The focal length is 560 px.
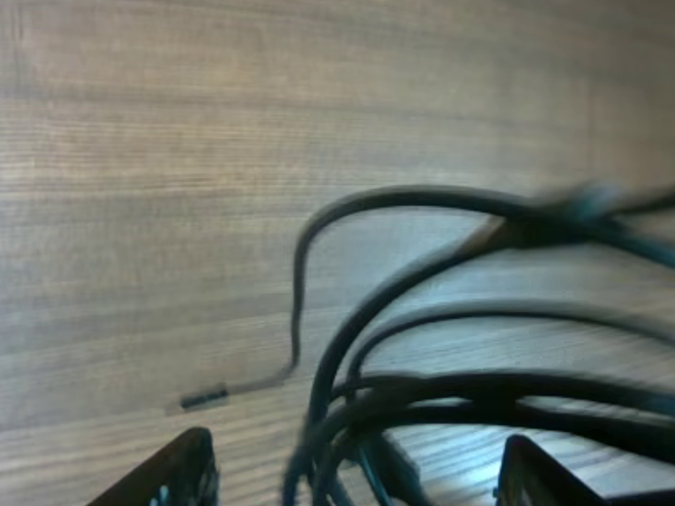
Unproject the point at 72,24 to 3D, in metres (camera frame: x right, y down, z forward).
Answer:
(-0.143, -0.124, 0.310)

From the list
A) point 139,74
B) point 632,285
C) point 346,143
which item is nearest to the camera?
point 139,74

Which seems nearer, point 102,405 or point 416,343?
point 102,405

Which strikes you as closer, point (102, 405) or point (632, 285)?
point (102, 405)

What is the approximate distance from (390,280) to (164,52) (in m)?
0.21

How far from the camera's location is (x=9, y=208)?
29.5 centimetres

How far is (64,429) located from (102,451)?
0.078 feet

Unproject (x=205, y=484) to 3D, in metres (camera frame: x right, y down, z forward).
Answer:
(-0.021, 0.038, 0.091)

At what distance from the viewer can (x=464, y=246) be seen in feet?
1.41

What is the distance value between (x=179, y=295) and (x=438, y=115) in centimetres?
23.0

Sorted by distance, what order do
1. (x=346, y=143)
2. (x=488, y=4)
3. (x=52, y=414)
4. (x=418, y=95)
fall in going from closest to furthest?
(x=52, y=414) < (x=346, y=143) < (x=418, y=95) < (x=488, y=4)

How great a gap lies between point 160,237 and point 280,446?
0.15m

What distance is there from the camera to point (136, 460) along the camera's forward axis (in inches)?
12.63

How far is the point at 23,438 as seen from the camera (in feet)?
0.97

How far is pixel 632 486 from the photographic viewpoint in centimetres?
52.2

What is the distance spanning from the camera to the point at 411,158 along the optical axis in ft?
1.34

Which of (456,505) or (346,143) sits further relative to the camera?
(456,505)

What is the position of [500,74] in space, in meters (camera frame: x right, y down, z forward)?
(0.133, -0.146, 0.449)

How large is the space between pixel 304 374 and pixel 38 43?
0.801 feet

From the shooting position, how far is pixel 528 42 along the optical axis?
18.24 inches

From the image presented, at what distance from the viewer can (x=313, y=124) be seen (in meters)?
0.37

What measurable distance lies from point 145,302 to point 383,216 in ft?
0.56

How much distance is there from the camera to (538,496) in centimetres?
7.3
